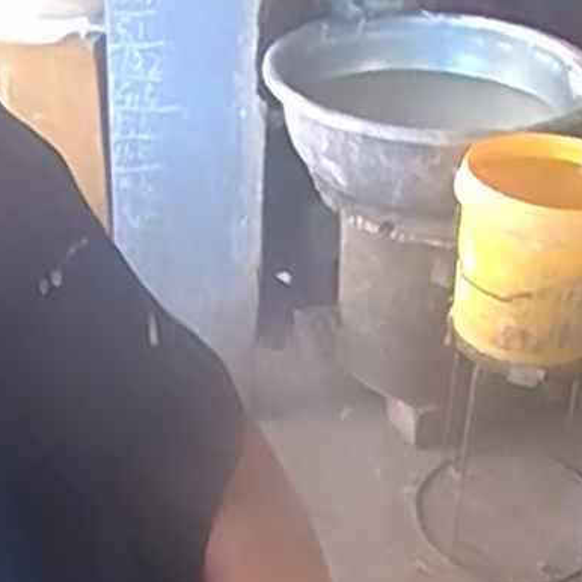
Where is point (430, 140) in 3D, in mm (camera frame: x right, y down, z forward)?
(209, -223, 1558)

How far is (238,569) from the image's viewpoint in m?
0.382

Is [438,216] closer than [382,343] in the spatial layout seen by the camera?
Yes

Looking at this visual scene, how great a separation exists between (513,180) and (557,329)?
0.795ft

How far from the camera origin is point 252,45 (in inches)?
71.94

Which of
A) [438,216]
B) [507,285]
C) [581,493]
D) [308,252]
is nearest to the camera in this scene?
[507,285]

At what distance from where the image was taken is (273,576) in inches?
15.47

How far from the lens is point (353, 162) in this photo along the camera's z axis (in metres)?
1.665

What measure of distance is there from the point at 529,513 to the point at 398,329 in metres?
0.417

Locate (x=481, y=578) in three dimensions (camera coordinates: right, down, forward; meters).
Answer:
(0.318, 0.479, 1.675)

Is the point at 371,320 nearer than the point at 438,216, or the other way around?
the point at 438,216

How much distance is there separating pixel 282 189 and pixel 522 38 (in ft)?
1.718

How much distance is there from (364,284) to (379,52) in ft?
1.425

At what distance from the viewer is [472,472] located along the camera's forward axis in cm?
181.7

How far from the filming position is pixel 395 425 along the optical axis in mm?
1973

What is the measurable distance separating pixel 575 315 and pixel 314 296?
2.275ft

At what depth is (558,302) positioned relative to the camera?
140.7 centimetres

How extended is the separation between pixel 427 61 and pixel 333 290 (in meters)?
0.463

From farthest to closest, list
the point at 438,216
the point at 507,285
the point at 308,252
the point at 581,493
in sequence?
the point at 308,252 > the point at 581,493 > the point at 438,216 > the point at 507,285

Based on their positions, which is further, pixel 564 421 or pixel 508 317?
pixel 564 421

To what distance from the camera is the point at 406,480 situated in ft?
6.174

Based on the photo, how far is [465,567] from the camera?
169.5 cm

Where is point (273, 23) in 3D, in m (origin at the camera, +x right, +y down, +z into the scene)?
(-0.033, -0.564, 2.266)
